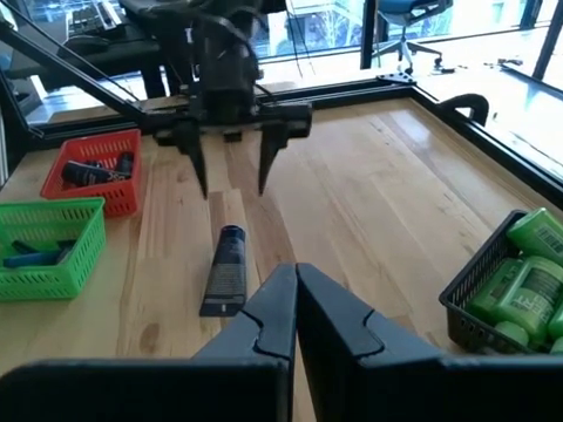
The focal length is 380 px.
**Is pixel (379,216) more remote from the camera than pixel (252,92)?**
Yes

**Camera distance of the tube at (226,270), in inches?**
15.0

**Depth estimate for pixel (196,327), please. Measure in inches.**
13.7

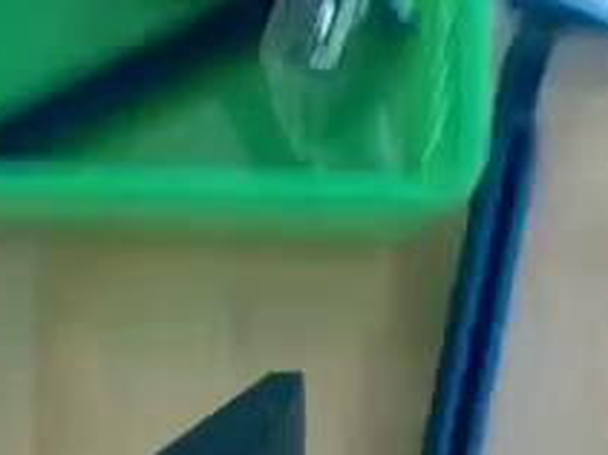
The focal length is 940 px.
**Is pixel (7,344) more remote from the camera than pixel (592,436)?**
Yes

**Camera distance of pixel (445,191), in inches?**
5.1

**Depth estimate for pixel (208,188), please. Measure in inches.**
5.4

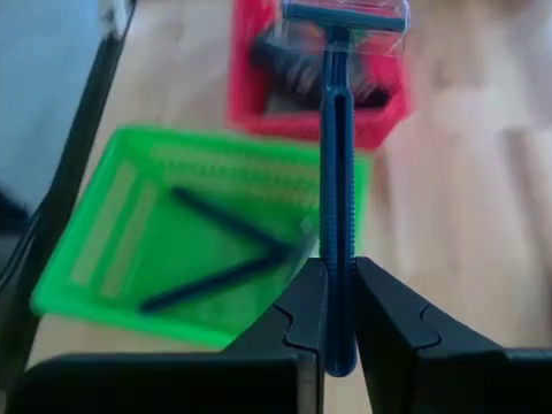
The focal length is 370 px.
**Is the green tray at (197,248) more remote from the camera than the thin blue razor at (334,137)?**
Yes

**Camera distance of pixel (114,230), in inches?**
9.1

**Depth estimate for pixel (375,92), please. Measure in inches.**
9.5

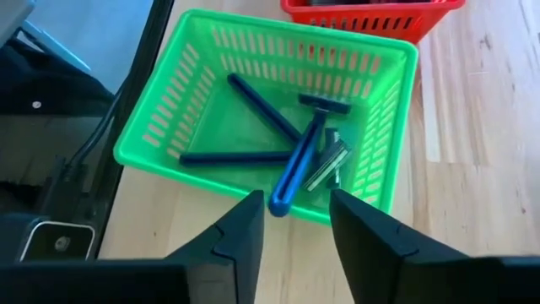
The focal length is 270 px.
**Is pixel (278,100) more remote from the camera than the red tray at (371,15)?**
Yes

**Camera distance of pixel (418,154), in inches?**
7.4

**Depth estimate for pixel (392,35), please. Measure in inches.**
7.6

